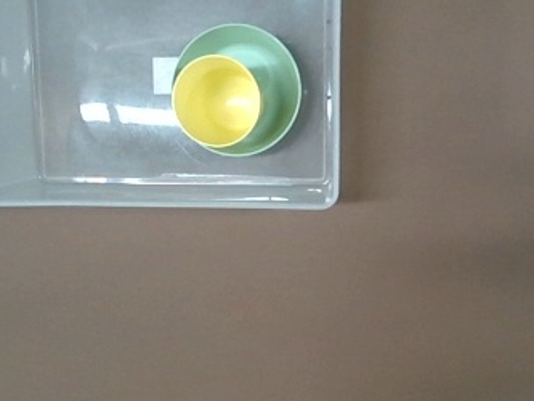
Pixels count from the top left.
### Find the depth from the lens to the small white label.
610 mm

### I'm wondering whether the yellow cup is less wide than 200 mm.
yes

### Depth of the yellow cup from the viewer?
543 mm

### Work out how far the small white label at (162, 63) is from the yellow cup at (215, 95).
102 mm

